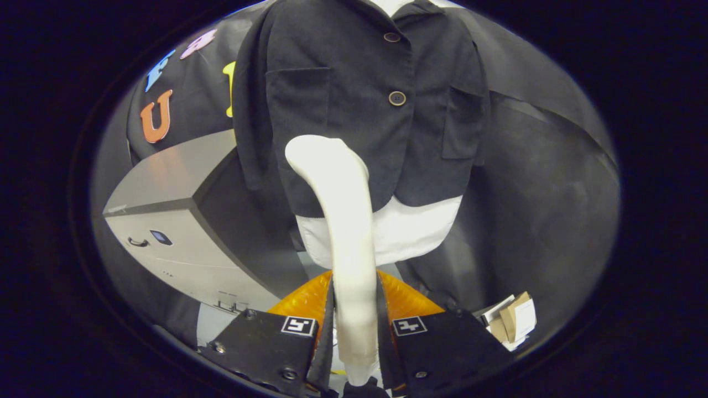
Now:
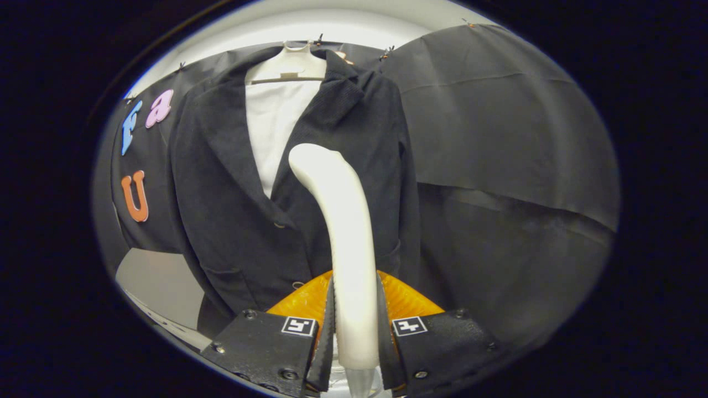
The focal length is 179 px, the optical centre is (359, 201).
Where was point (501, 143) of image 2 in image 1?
out of view
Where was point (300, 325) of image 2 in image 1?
on the gripper
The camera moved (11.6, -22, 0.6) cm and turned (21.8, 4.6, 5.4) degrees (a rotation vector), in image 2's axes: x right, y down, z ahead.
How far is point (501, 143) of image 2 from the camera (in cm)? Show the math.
Same point in image 1: out of view, so can't triangulate
Depth ≈ 28.6 cm
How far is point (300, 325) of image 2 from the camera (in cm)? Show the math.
Same point in image 1: it moves with the camera, so can't triangulate
Depth ≈ 5.6 cm
